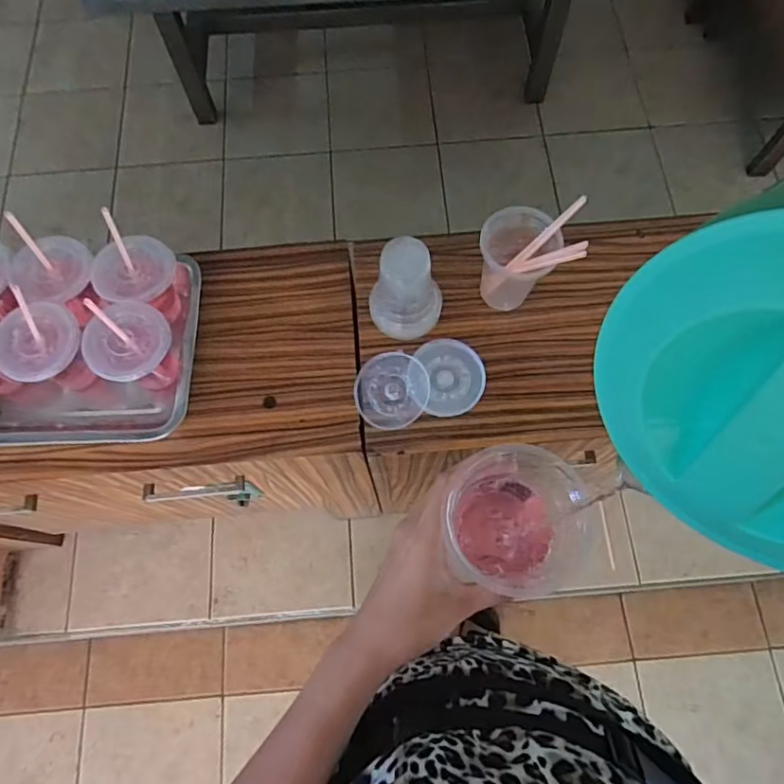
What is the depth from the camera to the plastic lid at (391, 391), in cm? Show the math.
Edge pixels: (391, 352), (391, 431)
True span across the line of sight: about 9.5 cm
Span in the image = 431 - 352 = 79 px
Focal length: about 560 px
Distance = focal length * true span / span in the image = 560 * 9.5 / 79 = 67.3 cm
